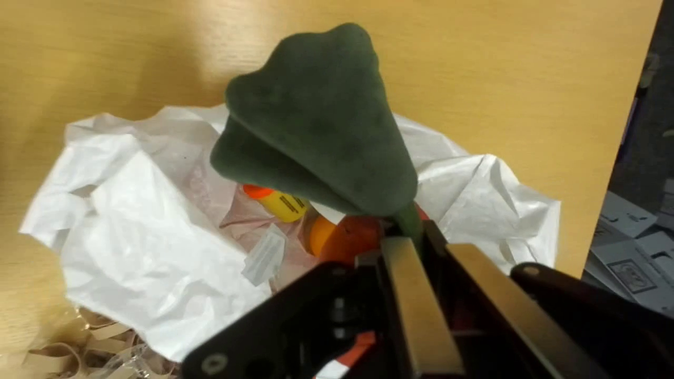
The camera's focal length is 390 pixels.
Give the depth of the bag seen at 142,227 relative to the camera.
Roughly 25.7 centimetres.
Between the point at 135,343 and the point at 597,108, how much farther out is the latter?
Roughly 19.6 centimetres.
Distance to the point at 496,104 exceeds distance to the point at 172,238 by how much?
Roughly 22.9 centimetres.
